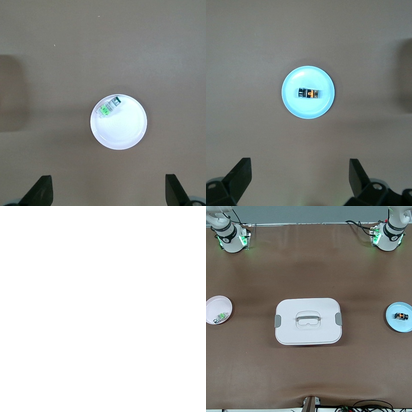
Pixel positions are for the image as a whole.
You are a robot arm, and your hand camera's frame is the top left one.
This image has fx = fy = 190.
Measured at the fingertips, my distance to the small green-and-silver switch @ (109, 106) is 45 cm.
